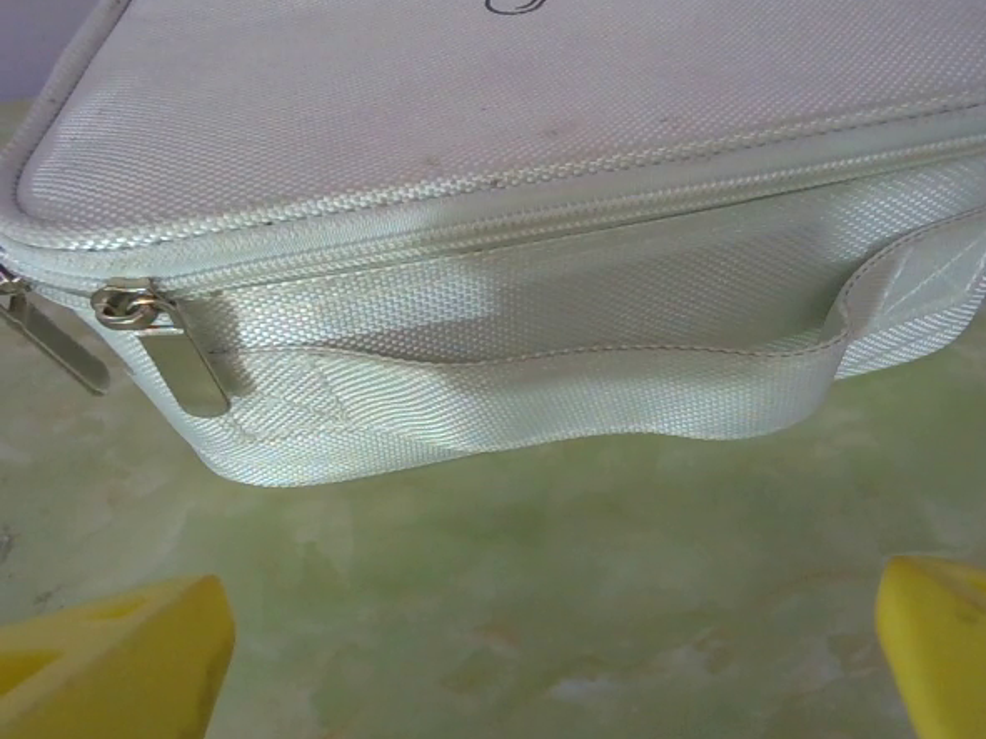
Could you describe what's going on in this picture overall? A white woven-fabric case with a zip and a fabric carry handle sits on a mottled green, marble-like surface. Part of a dark printed mark shows on its top at the upper edge of the view. Two yellow gripper fingers reach in from the lower corners.
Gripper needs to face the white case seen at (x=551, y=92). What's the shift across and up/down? Right 0.1cm; up 6.3cm.
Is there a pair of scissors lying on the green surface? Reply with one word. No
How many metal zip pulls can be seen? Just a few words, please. Two zip pulls
